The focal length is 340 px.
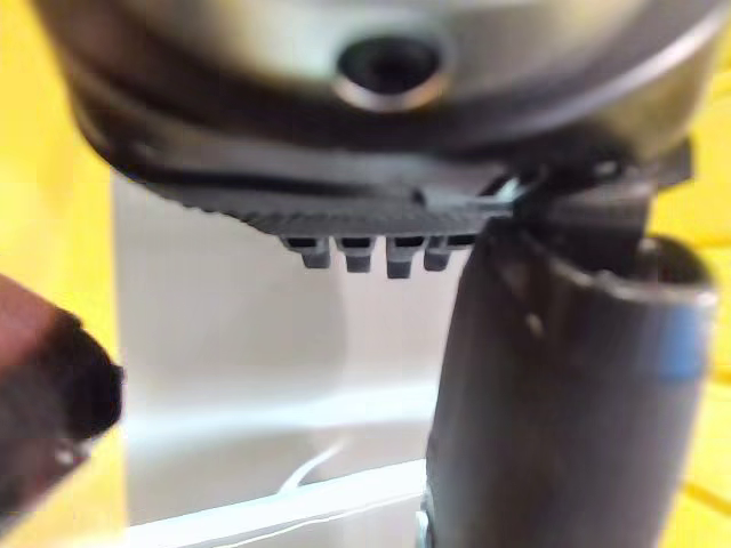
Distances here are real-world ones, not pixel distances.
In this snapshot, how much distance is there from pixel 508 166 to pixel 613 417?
0.03 metres

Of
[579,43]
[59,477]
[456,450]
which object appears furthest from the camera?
[59,477]

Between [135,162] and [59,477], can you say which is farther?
[59,477]

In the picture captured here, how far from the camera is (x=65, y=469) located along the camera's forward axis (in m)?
0.12

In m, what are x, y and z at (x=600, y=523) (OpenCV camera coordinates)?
(0.029, 0.030, 0.044)

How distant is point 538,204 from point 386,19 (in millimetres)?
29

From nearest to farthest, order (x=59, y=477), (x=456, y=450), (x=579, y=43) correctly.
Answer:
(x=579, y=43), (x=456, y=450), (x=59, y=477)

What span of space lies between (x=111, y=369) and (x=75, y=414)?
0.02 metres

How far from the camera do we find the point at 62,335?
4.60 inches

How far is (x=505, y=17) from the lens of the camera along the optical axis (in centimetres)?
3.6

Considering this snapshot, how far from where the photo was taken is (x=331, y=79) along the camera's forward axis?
4.0cm

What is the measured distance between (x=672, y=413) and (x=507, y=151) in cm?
3.8

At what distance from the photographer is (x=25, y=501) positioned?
0.10 m

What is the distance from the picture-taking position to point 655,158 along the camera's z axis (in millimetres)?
45

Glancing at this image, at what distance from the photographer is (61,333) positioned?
0.12 m

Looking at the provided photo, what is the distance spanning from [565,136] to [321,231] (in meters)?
0.05

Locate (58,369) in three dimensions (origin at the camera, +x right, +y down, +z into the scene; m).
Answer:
(-0.106, 0.025, 0.112)

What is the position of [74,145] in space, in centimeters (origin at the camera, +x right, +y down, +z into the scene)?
(-29.6, -14.4, 32.7)

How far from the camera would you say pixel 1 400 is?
0.10 meters

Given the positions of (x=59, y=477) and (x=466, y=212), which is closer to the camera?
(x=466, y=212)

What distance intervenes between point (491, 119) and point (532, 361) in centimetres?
3.2

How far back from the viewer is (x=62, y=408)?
11.4 centimetres

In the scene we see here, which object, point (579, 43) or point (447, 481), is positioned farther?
point (447, 481)
